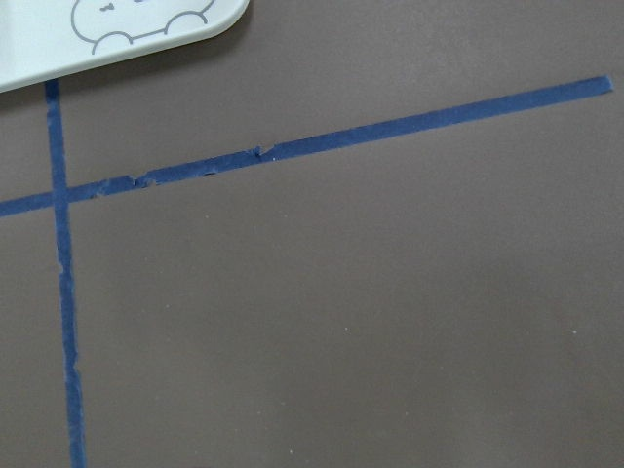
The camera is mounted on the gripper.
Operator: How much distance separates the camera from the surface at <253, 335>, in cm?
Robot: roughly 25.4 centimetres
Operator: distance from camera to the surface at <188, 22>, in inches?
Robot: roughly 11.1 inches
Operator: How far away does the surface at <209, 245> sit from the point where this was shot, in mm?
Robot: roughly 264 millimetres
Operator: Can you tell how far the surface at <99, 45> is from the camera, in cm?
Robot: roughly 28.9 centimetres
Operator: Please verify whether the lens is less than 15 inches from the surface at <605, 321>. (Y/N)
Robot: Y
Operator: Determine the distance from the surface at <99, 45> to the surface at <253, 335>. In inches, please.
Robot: roughly 8.2 inches
